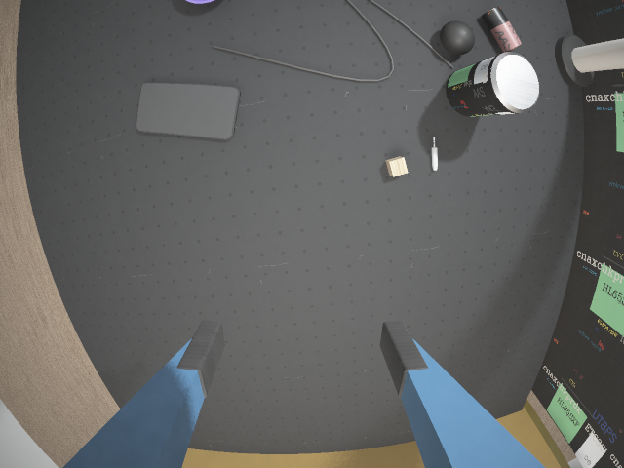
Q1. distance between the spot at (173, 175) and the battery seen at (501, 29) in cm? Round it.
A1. Close to 50 centimeters.

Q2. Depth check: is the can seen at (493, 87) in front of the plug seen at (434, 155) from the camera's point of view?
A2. Yes.

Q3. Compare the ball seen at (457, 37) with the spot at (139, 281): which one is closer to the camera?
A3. The ball seen at (457, 37) is nearer the lens.

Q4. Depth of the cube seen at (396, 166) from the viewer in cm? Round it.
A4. About 36 centimeters from the camera.

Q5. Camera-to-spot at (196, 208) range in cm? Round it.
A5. Depth: 40 centimeters.

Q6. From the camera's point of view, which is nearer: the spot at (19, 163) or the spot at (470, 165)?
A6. The spot at (470, 165) is closer.

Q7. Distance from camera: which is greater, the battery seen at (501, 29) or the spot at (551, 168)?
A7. Probably the spot at (551, 168).

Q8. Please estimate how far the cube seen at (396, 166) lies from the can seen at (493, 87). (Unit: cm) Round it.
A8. Just about 16 centimeters.

